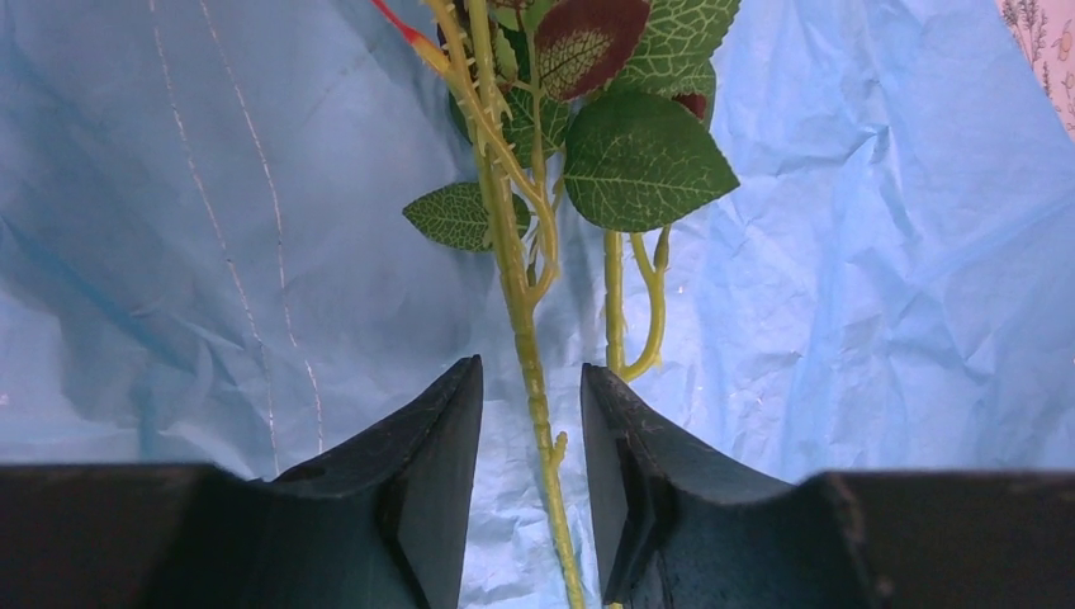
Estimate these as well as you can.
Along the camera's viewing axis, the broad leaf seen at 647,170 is 0.115 m out.
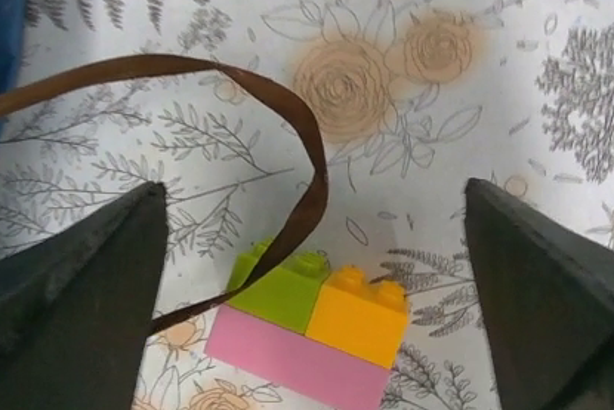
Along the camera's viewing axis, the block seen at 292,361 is 0.221 m out.
